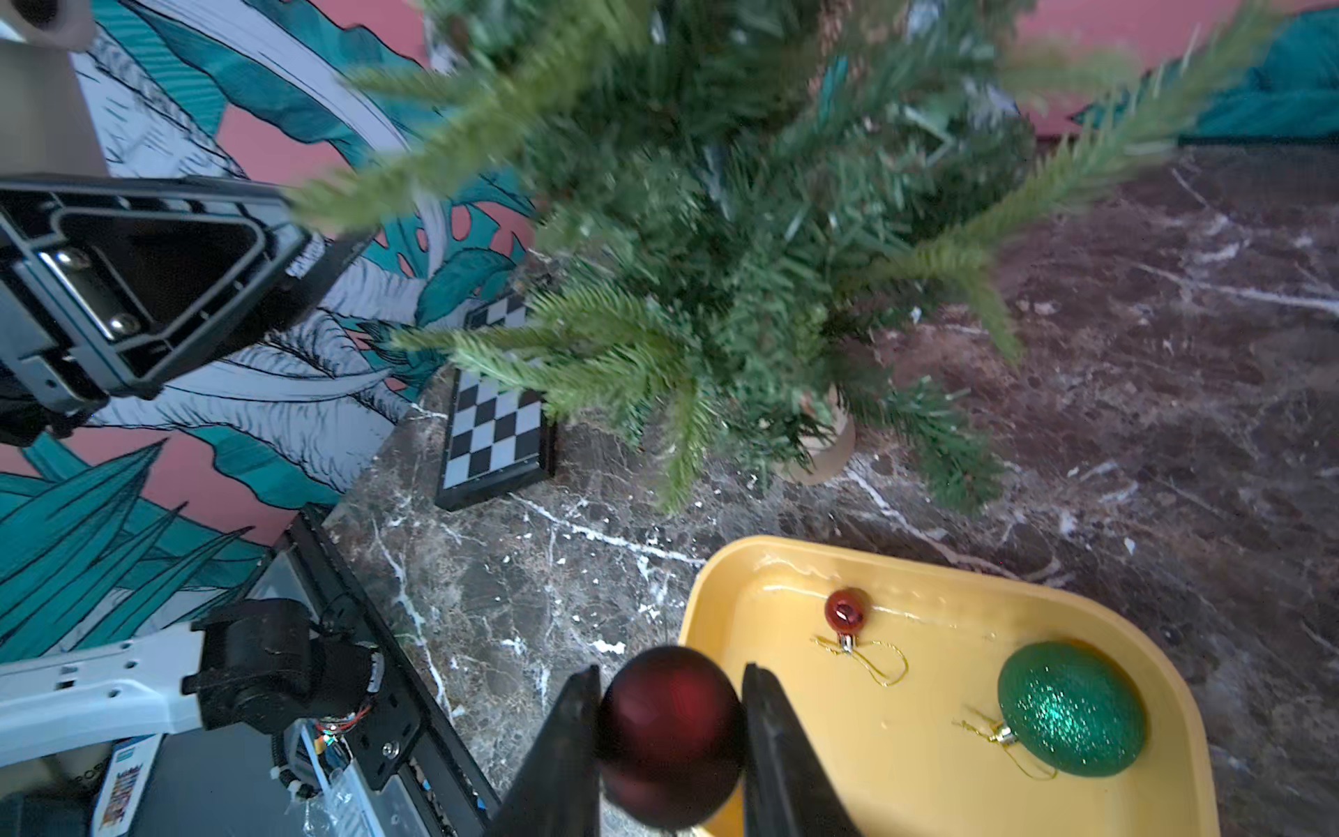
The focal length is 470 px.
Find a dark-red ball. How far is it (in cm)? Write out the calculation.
Location: (670, 732)
Edge pixels: (599, 737), (743, 737)
Size in pixels = 743 − 599 = 144 px
Real size ≈ 2.4 cm
Distance from the camera = focal length × real size / size in pixels = 470 × 2.4 / 144 = 7.8 cm
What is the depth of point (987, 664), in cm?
28.2
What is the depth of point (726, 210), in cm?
19.1
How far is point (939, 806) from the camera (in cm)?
26.4
